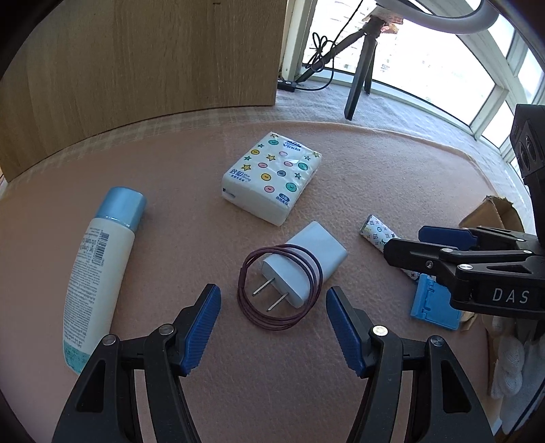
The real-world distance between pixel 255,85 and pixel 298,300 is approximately 25.7cm.
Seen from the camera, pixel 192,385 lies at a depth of 9.6cm.
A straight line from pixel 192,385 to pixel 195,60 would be 31.2cm long.
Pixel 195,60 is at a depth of 17.4cm.
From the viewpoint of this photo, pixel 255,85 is 22.4cm away.
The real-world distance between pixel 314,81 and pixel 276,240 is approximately 36.5cm.
